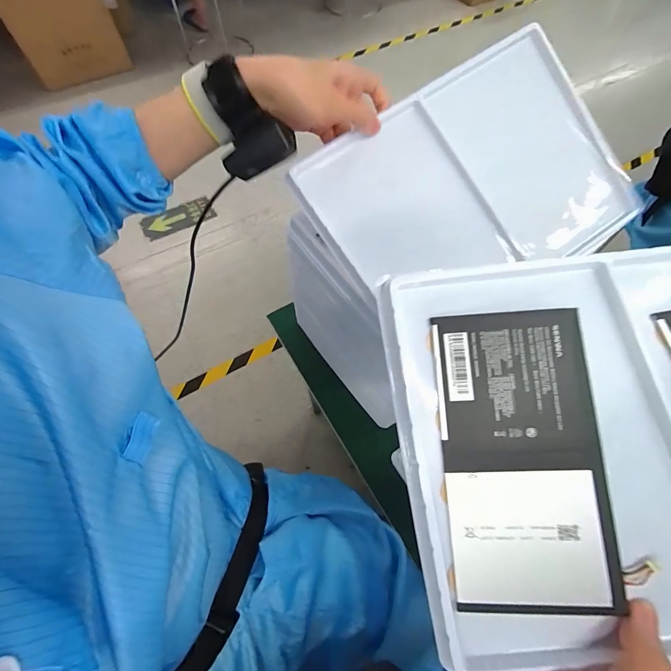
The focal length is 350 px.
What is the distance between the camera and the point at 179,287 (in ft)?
4.297

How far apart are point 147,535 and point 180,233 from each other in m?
1.392

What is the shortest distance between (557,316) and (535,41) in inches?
13.44

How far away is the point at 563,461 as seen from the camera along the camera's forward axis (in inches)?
8.14

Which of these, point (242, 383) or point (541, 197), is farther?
point (242, 383)

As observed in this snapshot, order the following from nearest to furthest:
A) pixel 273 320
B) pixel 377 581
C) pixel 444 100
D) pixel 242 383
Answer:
pixel 377 581
pixel 444 100
pixel 273 320
pixel 242 383

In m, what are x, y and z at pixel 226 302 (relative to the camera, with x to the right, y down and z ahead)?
(-0.385, -0.118, 1.247)

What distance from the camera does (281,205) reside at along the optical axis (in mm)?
1450

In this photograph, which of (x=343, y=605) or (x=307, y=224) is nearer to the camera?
(x=343, y=605)

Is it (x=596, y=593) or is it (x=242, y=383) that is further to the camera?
(x=242, y=383)

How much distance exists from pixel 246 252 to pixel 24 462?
1251 millimetres

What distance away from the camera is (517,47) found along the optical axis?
1.238ft

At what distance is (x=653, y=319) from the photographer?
242mm

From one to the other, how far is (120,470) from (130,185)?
0.261 meters

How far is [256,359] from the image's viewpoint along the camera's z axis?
3.744ft

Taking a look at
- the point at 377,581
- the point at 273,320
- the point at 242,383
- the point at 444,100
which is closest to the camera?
the point at 377,581

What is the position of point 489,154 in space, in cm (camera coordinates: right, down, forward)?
(21.9, -25.8, 49.7)

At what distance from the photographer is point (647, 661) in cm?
17.5

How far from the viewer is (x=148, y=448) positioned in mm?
218

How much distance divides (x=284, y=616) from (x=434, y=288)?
0.311m

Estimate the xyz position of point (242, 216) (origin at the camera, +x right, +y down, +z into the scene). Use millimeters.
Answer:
(-389, -496, 1461)

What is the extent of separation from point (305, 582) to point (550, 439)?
250 millimetres

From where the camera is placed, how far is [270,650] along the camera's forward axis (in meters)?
0.297
